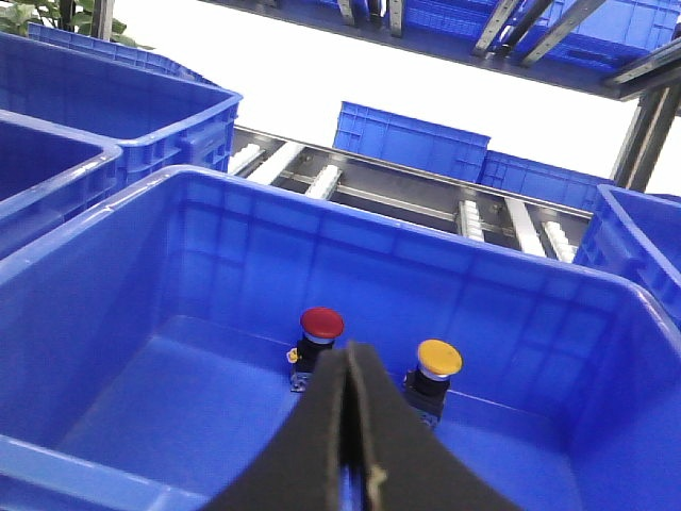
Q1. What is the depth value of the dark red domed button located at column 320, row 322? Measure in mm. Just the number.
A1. 453

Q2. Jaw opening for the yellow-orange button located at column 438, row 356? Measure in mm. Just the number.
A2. 37

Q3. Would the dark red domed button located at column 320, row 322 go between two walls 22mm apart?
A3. Nope.

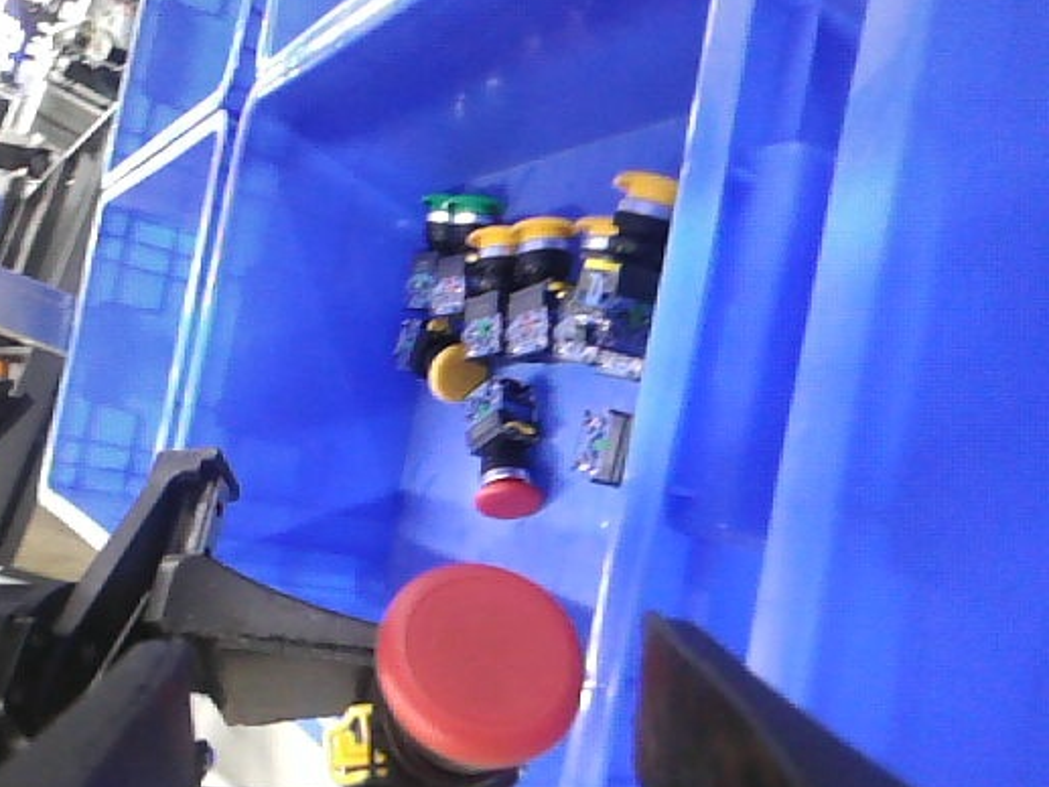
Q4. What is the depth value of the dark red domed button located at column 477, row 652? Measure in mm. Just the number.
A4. 178

